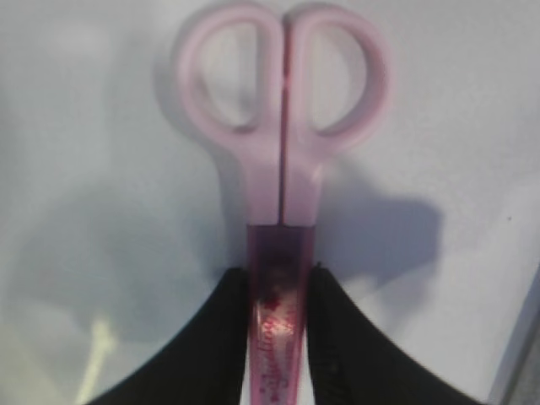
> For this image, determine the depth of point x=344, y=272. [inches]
4.7 inches
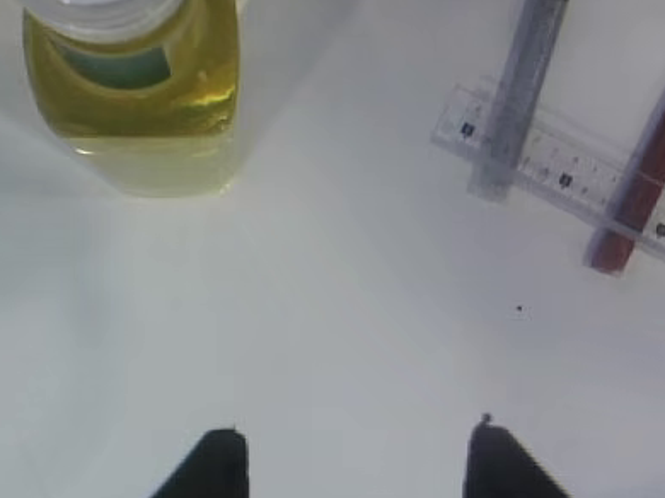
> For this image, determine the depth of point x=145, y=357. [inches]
14.5 inches
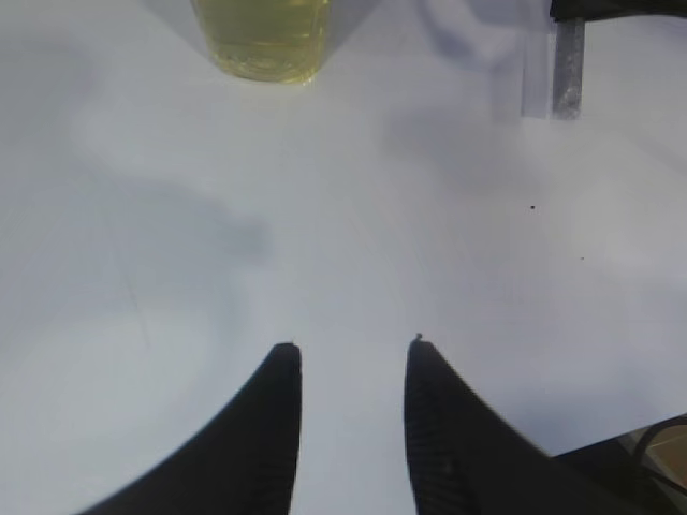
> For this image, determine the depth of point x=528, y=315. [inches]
11.9 inches
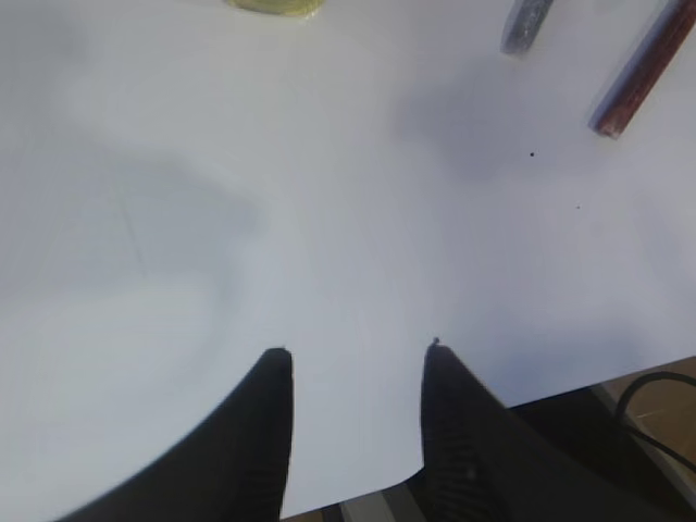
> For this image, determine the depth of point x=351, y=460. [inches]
11.9 inches
